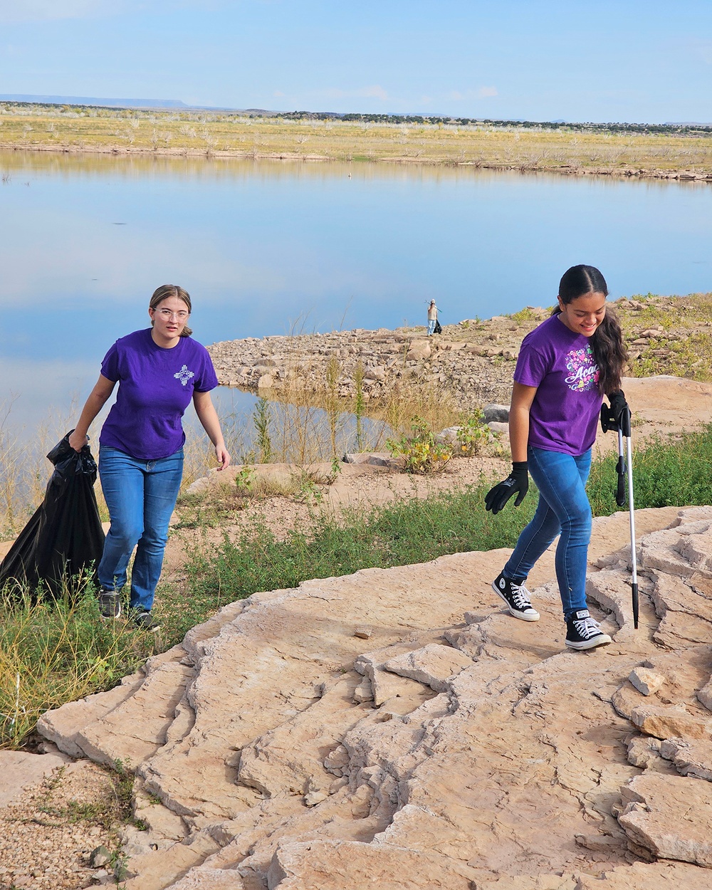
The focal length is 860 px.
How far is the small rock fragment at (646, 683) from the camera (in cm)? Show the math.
Edges: (633, 669), (658, 690)
True span ≈ 12.5 cm
Span in pixels = √((658 - 633)² + (690 - 669)²) = 33 px
Depth = focal length × true span / span in pixels = 860 × 12.5 / 33 = 325.8 cm
